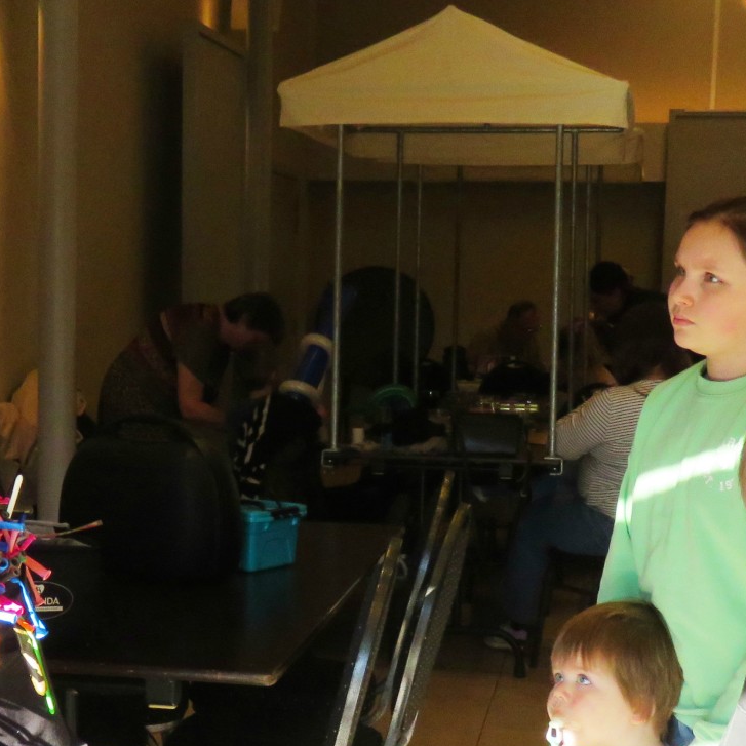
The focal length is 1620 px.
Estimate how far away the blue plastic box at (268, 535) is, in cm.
337.7
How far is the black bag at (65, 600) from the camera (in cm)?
319.9
